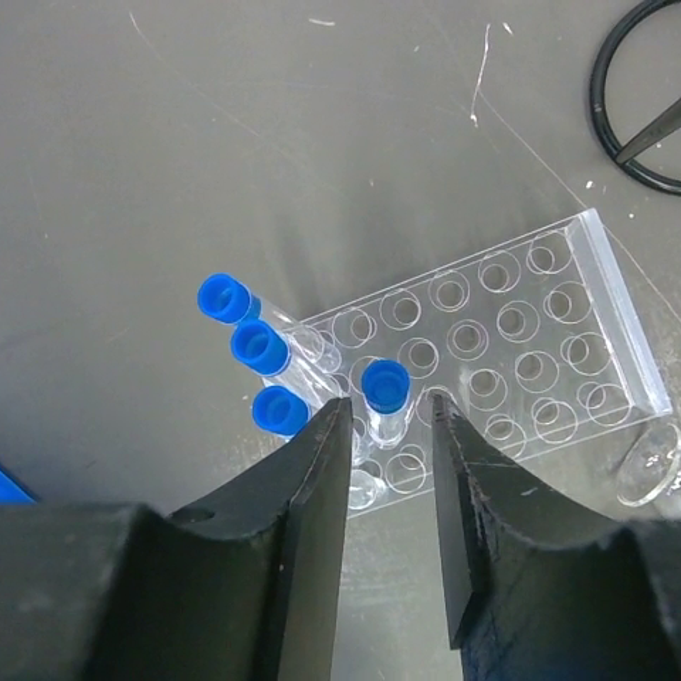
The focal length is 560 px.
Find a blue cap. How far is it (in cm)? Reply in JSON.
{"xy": [386, 379], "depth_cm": 15.2}
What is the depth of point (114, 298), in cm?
25.3
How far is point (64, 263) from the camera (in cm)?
25.6
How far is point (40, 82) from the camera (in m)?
0.257
